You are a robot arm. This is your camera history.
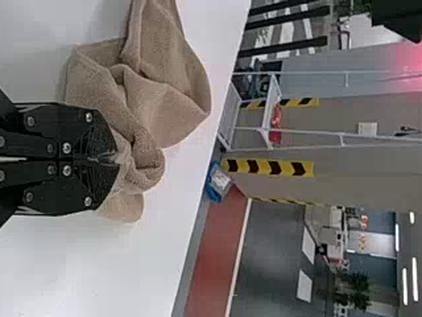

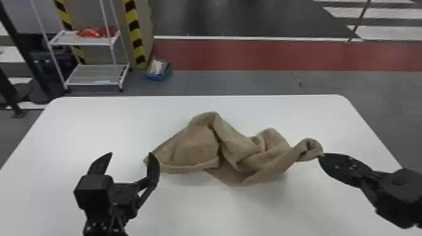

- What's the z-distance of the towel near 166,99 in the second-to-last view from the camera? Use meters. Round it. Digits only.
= 0.4
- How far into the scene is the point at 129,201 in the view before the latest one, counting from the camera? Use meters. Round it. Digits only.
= 0.4
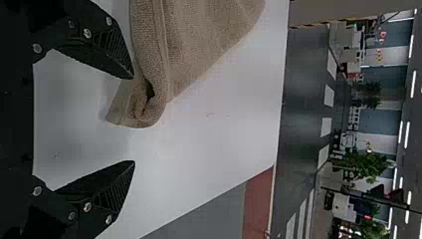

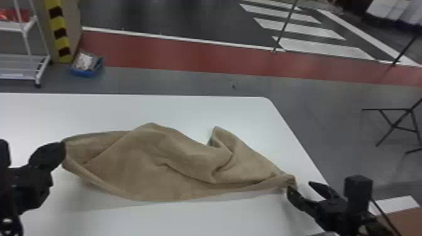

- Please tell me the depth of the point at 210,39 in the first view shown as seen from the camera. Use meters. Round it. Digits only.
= 0.7
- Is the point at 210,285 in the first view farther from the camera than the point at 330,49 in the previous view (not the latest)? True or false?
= false
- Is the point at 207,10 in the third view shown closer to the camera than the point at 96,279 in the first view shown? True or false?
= true
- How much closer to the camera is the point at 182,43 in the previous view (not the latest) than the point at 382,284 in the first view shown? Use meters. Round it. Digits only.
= 10.7
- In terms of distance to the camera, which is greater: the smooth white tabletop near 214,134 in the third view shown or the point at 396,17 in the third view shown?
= point at 396,17 in the third view shown
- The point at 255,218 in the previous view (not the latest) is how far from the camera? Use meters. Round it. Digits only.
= 2.7
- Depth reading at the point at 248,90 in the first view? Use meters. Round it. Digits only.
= 2.8
